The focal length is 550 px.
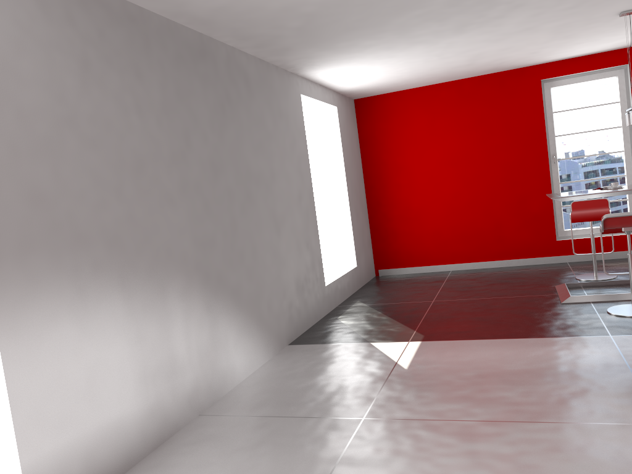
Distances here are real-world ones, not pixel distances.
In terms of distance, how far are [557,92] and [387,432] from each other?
581cm

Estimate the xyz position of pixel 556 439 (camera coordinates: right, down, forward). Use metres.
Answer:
(1.16, 0.97, 2.63)

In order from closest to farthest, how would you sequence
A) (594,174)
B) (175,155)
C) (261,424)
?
(261,424), (175,155), (594,174)

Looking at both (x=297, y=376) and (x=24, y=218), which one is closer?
(x=24, y=218)

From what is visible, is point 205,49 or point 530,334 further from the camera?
point 530,334

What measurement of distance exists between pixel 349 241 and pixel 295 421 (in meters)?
4.18

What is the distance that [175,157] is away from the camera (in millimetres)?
3571

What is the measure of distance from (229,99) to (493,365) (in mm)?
2803

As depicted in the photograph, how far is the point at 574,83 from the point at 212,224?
5459 mm

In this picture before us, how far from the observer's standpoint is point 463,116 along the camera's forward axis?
744 cm

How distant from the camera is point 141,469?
2.88 metres

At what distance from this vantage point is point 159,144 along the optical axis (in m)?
3.42

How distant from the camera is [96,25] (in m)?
2.99

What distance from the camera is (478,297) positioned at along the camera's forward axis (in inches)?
231

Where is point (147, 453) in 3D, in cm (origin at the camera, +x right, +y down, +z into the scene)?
(-94, 120, 304)

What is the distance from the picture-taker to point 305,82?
6.04 meters

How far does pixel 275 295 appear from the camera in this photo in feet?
15.8

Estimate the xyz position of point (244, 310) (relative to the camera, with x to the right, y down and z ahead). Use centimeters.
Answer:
(-56, 57, 424)

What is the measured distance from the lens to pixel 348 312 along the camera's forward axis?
19.5 ft

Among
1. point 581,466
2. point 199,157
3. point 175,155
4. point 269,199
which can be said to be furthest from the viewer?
point 269,199

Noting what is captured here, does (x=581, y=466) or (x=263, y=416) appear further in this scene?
(x=263, y=416)

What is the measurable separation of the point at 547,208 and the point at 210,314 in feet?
17.0

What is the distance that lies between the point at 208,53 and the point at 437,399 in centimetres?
293
